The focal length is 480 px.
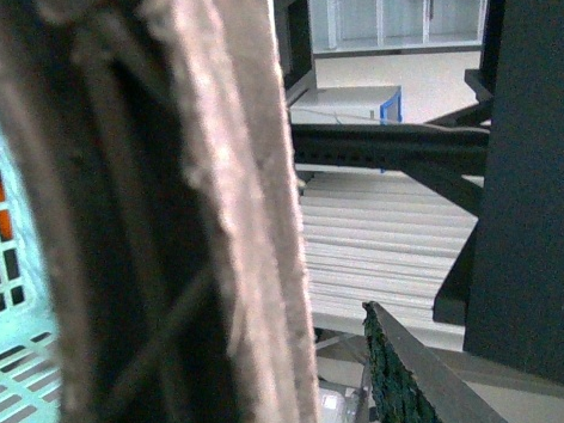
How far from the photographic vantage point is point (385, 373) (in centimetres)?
9.0

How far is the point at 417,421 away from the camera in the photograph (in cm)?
7.7

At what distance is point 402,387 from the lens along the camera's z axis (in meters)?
0.082

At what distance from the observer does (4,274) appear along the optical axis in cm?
32.3

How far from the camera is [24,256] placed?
333mm

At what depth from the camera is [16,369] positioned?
0.303 meters

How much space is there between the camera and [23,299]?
335 mm

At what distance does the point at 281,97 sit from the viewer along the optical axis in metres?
0.085
